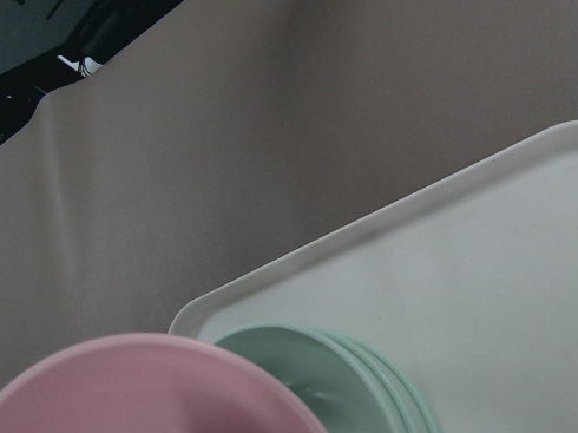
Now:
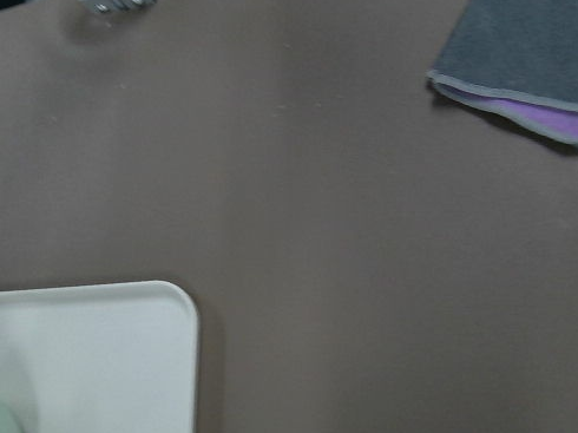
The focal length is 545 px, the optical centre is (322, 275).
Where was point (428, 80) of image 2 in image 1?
out of view
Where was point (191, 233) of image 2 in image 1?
[563, 66]
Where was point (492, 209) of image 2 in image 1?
out of view
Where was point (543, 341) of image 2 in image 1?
out of view
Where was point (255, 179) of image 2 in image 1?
out of view
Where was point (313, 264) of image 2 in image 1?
out of view
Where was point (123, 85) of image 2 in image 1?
out of view
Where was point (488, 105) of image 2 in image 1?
out of view
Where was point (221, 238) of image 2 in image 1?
out of view
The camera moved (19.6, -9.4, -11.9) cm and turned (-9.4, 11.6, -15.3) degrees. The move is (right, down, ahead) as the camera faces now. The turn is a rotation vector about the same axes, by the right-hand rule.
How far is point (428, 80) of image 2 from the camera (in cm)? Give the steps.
In image 1: out of view, so can't triangulate
Estimated depth ≈ 37.1 cm
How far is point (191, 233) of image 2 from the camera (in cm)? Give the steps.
In image 1: (563, 66)
Lens distortion: small
With the camera's turn undone = (563, 66) rotated by (9.4, -11.6, 15.3) degrees = (509, 36)
Shift in x = 509 − 191 = 318 px
Pixels from centre = 509 − 322 = 187 px
Depth = (focal length × move right − pixels from centre × move ahead) ÷ shift = (545 × 19.6 − 187 × (-11.9)) ÷ 318 = (10682 − (-2225.3)) ÷ 318 = 12907.3 ÷ 318 = 40.6 cm
